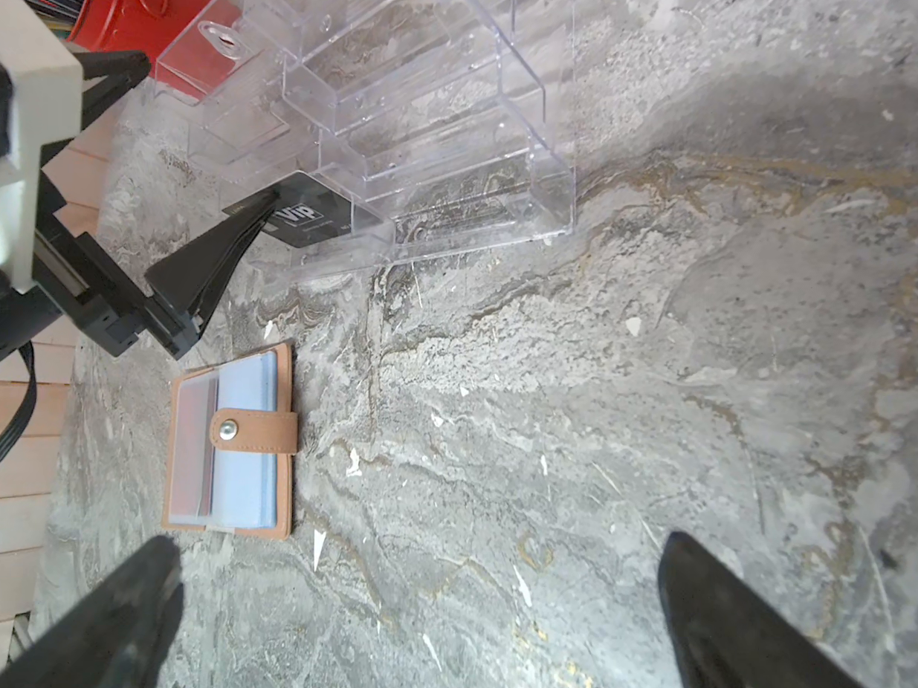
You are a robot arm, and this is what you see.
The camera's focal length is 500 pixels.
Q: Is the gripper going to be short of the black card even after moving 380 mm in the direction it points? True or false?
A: false
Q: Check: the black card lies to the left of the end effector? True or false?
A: true
